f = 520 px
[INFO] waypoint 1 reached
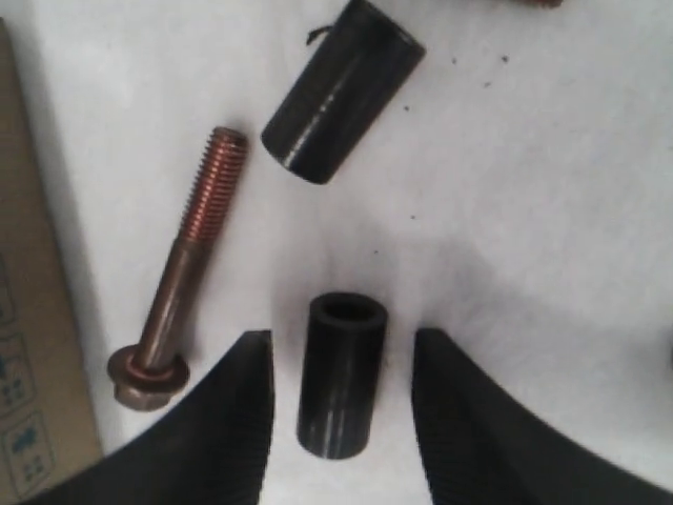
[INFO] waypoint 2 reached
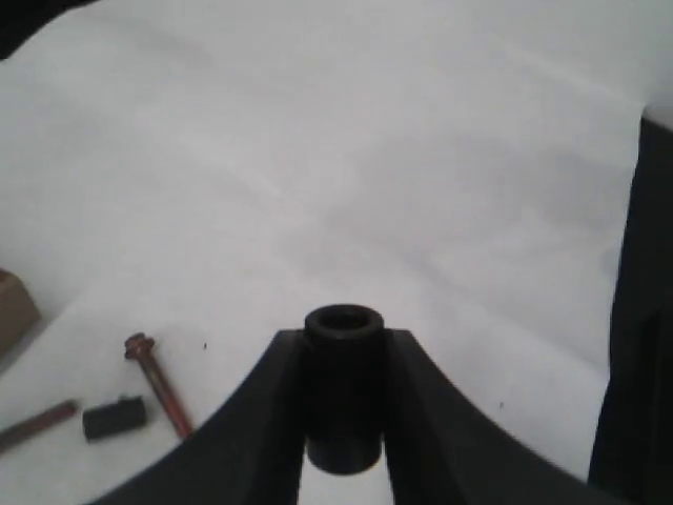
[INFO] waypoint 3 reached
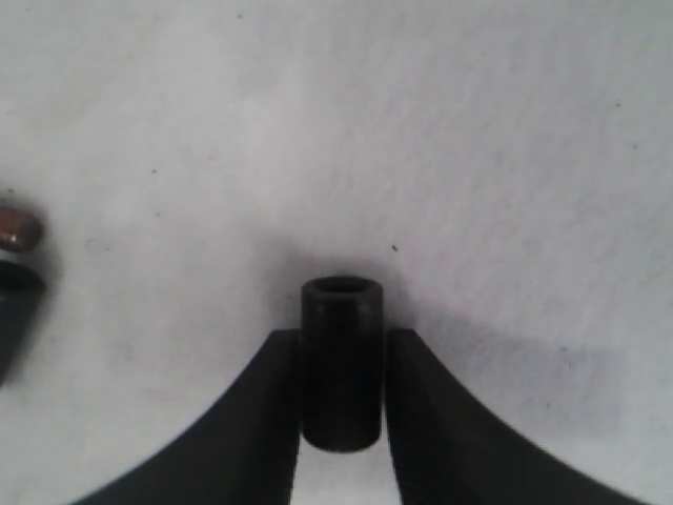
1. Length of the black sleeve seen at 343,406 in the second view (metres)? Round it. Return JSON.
{"value_m": 0.03}
